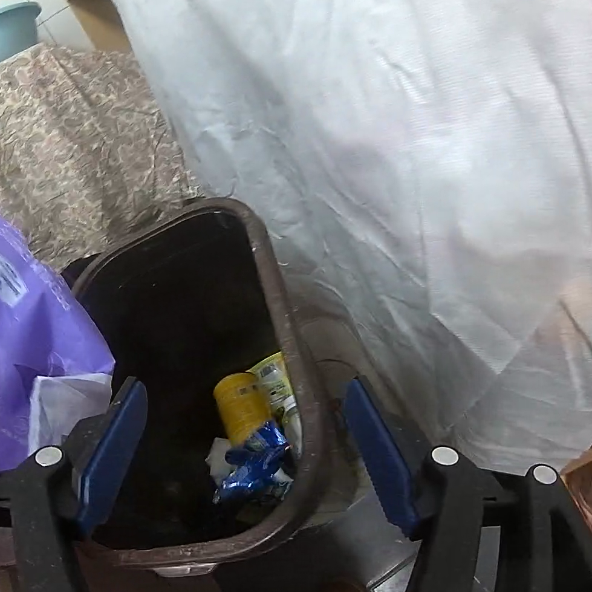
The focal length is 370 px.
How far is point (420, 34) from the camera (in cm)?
12.1
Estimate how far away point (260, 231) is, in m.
0.30
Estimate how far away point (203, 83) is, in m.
0.38
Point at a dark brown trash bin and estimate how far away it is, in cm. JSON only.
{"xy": [288, 332], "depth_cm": 23.2}
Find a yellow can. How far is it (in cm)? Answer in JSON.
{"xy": [239, 404], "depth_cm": 48.4}
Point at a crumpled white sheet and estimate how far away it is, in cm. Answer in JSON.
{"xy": [427, 137], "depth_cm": 14.8}
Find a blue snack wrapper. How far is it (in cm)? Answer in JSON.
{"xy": [251, 465], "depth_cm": 44.2}
